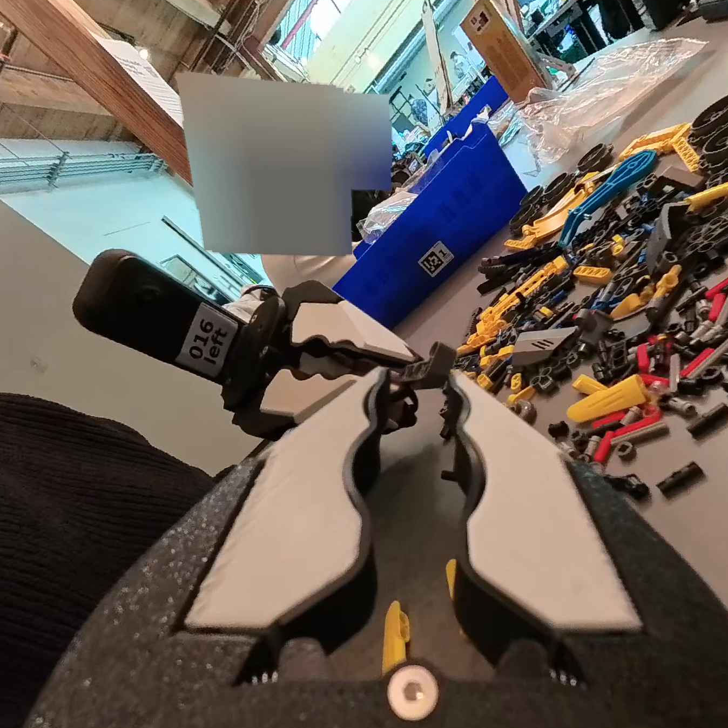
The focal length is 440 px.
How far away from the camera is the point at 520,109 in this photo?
1.750 feet

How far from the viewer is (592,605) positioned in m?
0.057

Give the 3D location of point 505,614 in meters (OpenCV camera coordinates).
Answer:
(0.023, 0.040, 0.062)

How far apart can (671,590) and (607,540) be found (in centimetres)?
1.2

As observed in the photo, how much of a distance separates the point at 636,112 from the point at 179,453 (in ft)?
13.298

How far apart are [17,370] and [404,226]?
14.630 feet

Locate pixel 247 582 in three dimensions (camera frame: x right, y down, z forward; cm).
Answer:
(-1.8, 3.5, 6.8)

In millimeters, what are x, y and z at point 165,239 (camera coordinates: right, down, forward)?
(-1991, -1230, 5081)

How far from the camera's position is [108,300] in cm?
24.1

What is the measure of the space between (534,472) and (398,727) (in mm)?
55

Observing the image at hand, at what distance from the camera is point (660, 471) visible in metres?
0.152

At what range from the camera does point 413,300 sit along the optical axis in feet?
2.046

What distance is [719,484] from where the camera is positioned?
131mm

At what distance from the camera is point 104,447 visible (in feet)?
1.192

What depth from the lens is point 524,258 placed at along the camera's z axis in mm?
412

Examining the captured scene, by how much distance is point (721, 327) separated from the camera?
0.563ft
